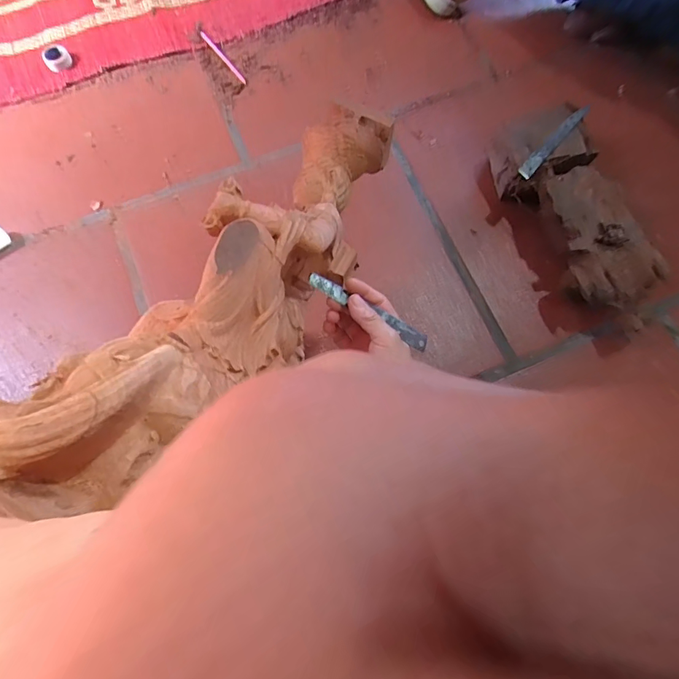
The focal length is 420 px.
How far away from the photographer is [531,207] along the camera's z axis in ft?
2.187

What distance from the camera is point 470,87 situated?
2.548ft

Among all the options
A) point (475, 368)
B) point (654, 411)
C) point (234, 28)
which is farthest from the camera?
point (234, 28)

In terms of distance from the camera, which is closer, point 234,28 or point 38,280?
point 38,280

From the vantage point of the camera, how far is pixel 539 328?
686mm

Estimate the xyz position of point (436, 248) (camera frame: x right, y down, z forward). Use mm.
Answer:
(166, -154, 712)

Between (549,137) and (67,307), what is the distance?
81.4 cm

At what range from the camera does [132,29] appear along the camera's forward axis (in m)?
0.833

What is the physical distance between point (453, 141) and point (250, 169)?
371 millimetres

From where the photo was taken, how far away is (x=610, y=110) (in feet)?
2.806

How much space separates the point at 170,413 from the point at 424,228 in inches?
21.91

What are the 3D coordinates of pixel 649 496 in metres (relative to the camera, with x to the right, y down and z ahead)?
(0.623, 0.316, 0.840)

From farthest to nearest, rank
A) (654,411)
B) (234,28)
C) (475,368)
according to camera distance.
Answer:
(234,28) > (654,411) > (475,368)

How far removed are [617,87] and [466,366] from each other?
2.125 ft

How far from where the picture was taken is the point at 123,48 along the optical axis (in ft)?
2.678

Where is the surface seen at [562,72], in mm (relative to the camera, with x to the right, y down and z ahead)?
(451, -542, 848)

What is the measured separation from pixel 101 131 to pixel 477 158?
2.257 feet

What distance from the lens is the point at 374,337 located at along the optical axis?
0.417m

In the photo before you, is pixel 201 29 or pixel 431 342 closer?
pixel 431 342

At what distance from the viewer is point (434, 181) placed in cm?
74.9

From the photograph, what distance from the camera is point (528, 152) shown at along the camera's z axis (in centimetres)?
64.3

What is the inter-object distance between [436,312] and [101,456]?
52.4 centimetres

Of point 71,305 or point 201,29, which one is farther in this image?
point 201,29
